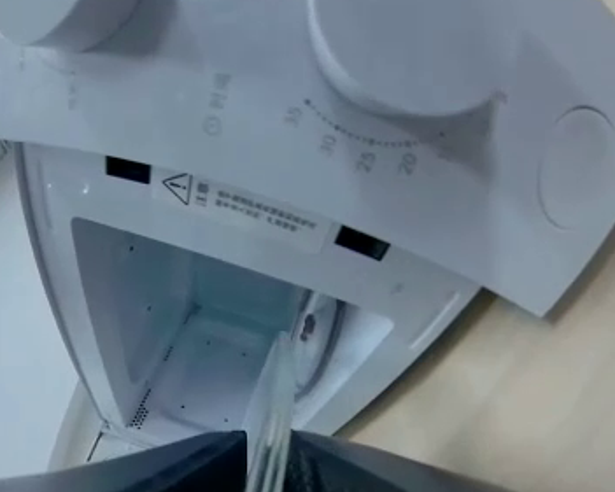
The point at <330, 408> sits 16.5 cm from the camera.
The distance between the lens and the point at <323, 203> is 9.0 cm.
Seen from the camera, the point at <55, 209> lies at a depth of 10.3 cm.
